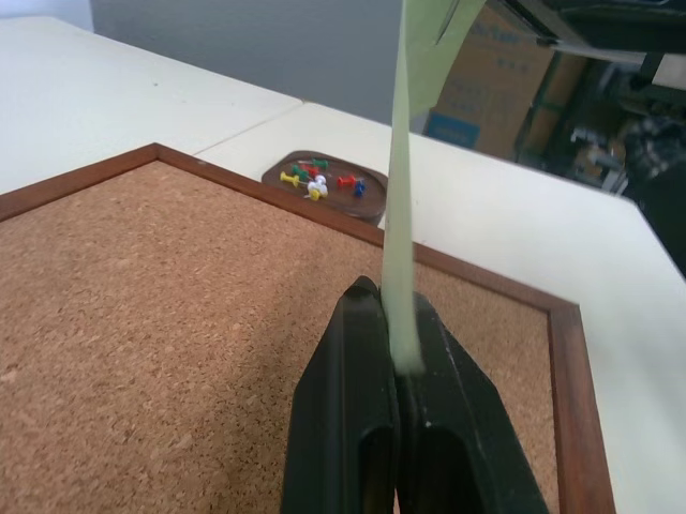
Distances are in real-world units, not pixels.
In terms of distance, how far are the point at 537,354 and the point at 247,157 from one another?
0.26 meters

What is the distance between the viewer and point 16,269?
172 mm

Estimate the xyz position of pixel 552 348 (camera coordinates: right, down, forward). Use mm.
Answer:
(103, 43, 206)

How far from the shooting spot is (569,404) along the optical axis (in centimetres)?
17.7

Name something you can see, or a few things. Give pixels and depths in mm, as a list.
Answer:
- tray [321,186]: 286 mm

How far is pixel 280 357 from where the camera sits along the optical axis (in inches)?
6.52

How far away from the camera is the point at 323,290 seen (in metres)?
0.20

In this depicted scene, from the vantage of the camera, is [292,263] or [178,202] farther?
[178,202]

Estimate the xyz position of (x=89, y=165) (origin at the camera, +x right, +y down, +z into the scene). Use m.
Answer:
(-0.151, -0.057, 0.250)

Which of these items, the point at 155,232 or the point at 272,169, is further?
the point at 272,169

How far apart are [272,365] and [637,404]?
0.17m

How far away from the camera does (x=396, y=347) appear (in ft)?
0.23

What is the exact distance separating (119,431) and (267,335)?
0.205 feet

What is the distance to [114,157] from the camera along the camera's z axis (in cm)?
26.4

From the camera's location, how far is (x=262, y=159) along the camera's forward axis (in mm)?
347

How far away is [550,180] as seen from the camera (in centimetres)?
47.5

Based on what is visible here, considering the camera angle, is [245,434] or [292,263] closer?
[245,434]

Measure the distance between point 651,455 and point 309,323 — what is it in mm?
156
